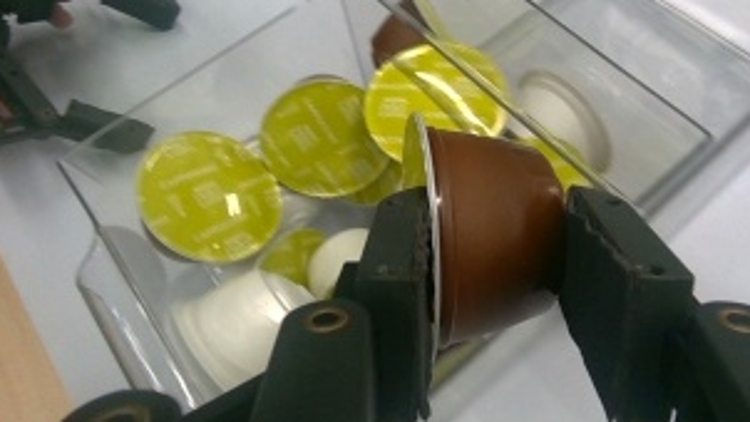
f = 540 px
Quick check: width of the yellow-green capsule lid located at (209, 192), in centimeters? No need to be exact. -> 5 centimeters
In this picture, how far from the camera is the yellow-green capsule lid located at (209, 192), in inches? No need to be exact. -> 8 inches
